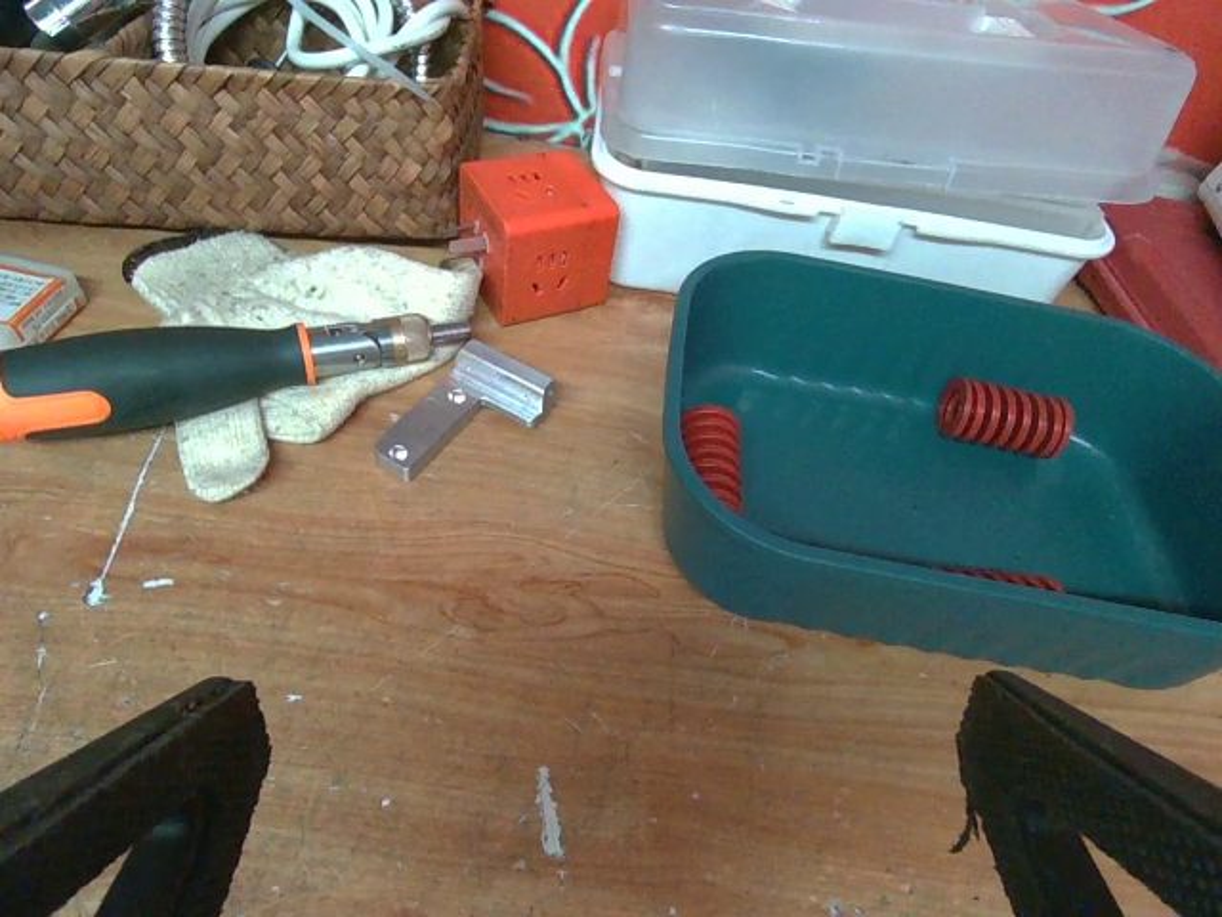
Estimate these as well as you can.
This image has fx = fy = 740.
Q1. The orange cube at column 539, row 234 or the teal tray at column 917, row 593: which one is nearer the camera?
A1. The teal tray.

Q2. Depth estimate for the metal bracket at column 459, row 405, please. [millimeters]
A2. About 322 mm.

Q3. How far should the jaws open to grab the orange cube at column 539, row 234 (millimeters)?
A3. About 64 mm.

Q4. The white lidded box at column 879, row 115 or the screwdriver at column 191, row 358: which one is farther away from the camera?
A4. The white lidded box.

